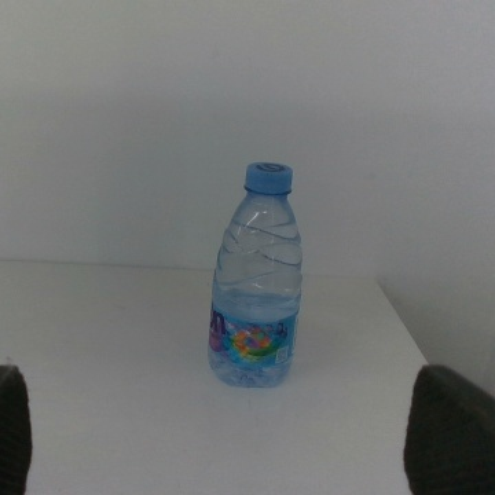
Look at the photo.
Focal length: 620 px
the bottle breadth = 6.4 centimetres
the bottle span = 16.4 centimetres
the bottle depth estimate = 43.8 centimetres
